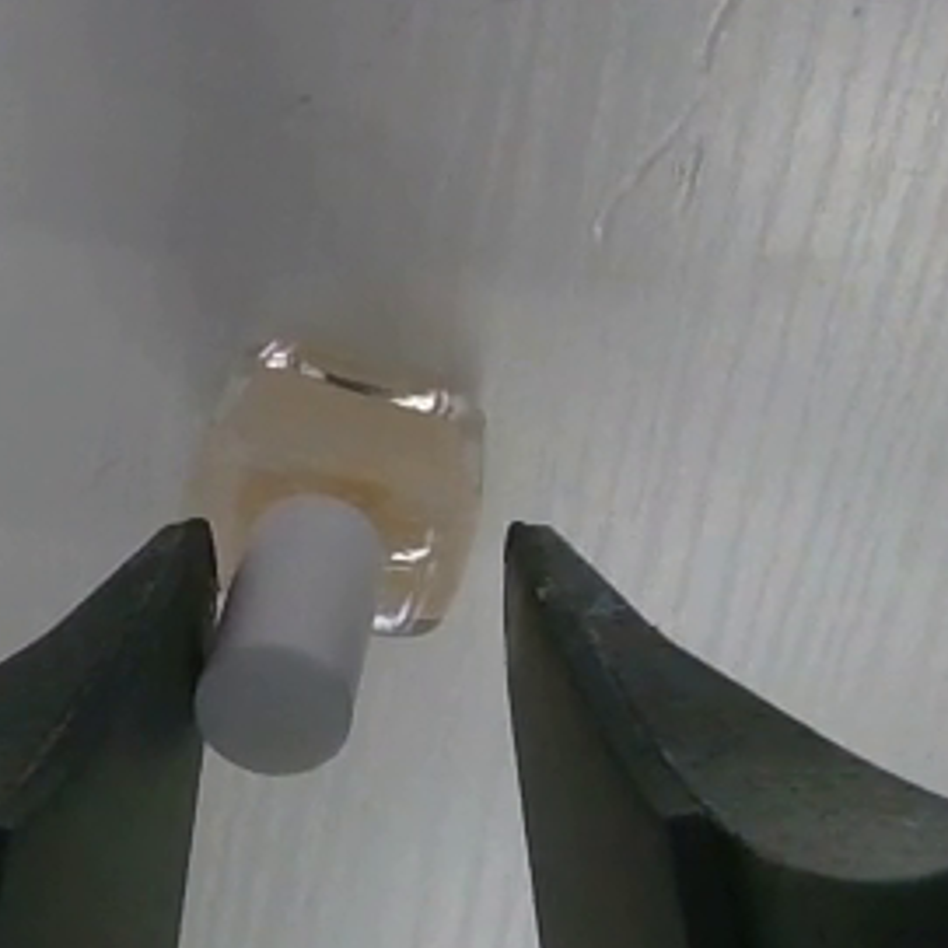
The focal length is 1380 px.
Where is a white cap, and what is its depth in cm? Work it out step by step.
Pixel: (274, 701)
Edge pixels: (222, 617), (361, 652)
Size in pixels = sqrt((361 - 222)**2 + (652 - 617)**2) = 143 px
True size ~ 1.4 cm
Depth = focal length * true size / size in pixels = 1380 * 1.4 / 143 = 13.5 cm
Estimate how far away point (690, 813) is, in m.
0.07
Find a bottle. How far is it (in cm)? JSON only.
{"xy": [337, 487], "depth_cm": 15.9}
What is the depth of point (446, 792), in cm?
21.2
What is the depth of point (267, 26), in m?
0.17
